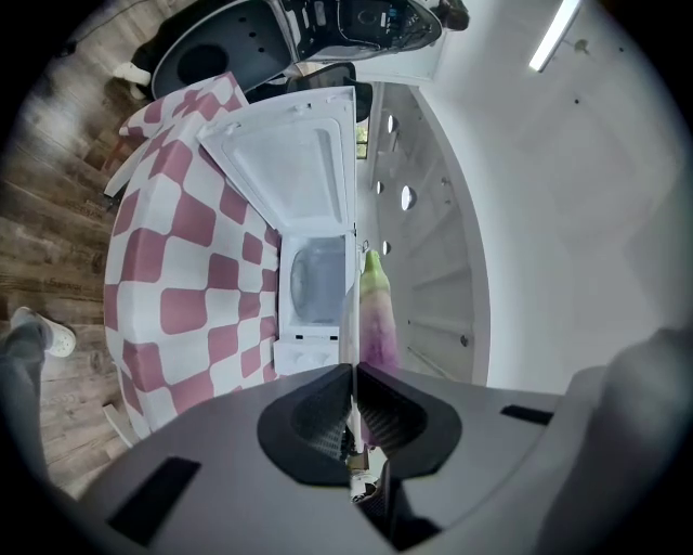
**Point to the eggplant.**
(377, 315)

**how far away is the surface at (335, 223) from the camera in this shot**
45.6 centimetres from the camera.

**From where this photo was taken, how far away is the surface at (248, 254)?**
35.8 centimetres from the camera.

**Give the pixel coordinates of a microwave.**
(317, 281)

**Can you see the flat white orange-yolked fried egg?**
no

